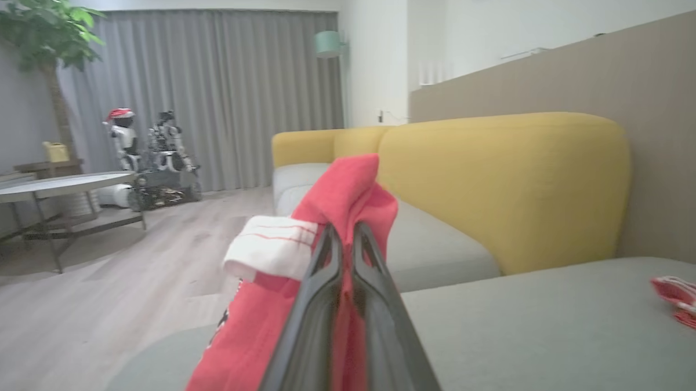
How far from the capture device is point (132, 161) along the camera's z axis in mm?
3030

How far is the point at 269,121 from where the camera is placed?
144.23 inches

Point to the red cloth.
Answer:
(345, 189)

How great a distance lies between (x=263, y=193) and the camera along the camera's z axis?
3.335 metres

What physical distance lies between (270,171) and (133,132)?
1.573 m

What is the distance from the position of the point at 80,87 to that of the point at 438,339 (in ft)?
14.447

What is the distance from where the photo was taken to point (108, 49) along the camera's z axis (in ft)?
10.170

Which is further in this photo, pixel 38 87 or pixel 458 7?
pixel 38 87

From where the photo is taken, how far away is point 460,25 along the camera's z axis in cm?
172.4

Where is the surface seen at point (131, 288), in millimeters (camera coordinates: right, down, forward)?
(-1016, 436, 1275)

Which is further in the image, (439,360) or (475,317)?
(475,317)

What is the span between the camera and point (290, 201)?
1.324 m

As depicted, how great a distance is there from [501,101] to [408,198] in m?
0.543

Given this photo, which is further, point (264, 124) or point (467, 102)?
point (264, 124)

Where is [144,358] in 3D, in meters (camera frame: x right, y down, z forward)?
(-0.306, 0.247, 0.401)

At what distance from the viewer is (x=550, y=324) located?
0.379m

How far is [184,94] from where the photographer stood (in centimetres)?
337.0

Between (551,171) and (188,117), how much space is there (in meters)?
3.774
